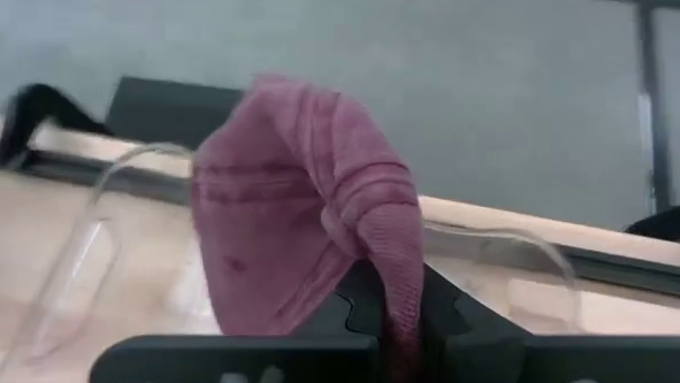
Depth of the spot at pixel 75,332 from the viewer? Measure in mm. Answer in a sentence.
Along the camera's viewing axis, the spot at pixel 75,332 is 275 millimeters out.
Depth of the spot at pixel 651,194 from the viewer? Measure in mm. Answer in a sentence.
Along the camera's viewing axis, the spot at pixel 651,194 is 1202 millimeters out.
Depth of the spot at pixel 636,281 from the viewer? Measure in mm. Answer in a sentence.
Along the camera's viewing axis, the spot at pixel 636,281 is 278 millimeters out.
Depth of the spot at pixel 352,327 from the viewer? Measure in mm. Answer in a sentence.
Along the camera's viewing axis, the spot at pixel 352,327 is 60 millimeters out.
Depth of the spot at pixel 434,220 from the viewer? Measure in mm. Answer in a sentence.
Along the camera's viewing axis, the spot at pixel 434,220 is 300 millimeters out.
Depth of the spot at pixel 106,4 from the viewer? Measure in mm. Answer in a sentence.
Along the camera's viewing axis, the spot at pixel 106,4 is 1514 millimeters out.
